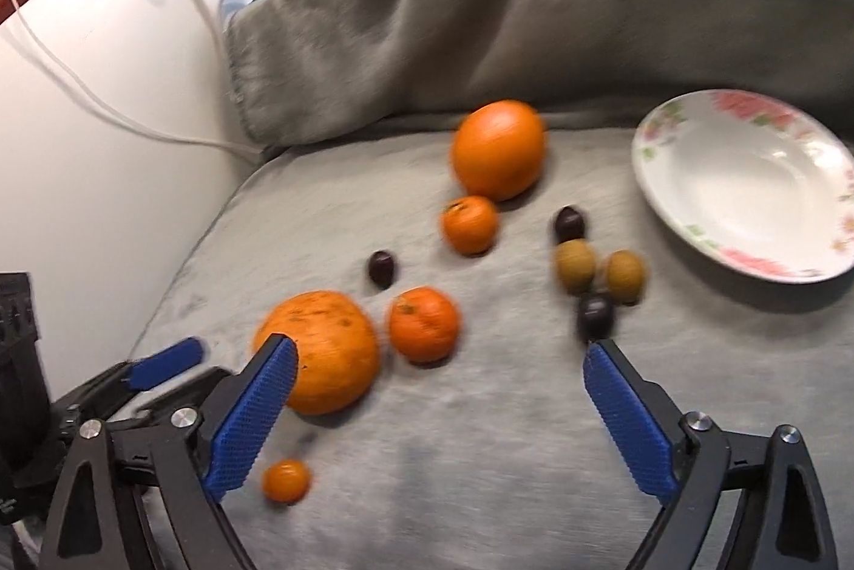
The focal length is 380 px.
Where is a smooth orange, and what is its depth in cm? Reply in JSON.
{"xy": [422, 315], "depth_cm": 18.6}
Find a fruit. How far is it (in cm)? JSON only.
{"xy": [500, 143], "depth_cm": 22.7}
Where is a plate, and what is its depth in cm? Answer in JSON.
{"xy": [736, 170], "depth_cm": 19.7}
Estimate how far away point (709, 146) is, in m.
0.213
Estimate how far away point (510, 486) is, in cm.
13.7
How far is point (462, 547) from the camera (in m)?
0.122
